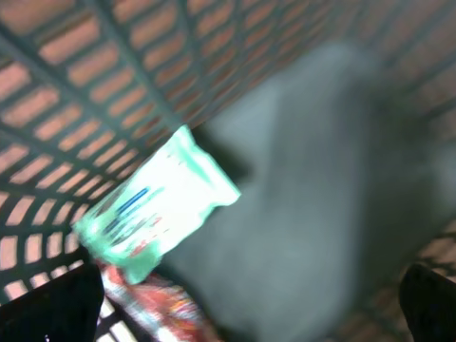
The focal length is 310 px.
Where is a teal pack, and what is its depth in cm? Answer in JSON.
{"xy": [158, 207], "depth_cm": 25.5}
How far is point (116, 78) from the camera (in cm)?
18.0
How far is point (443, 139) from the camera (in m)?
0.33
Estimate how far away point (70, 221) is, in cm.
26.6
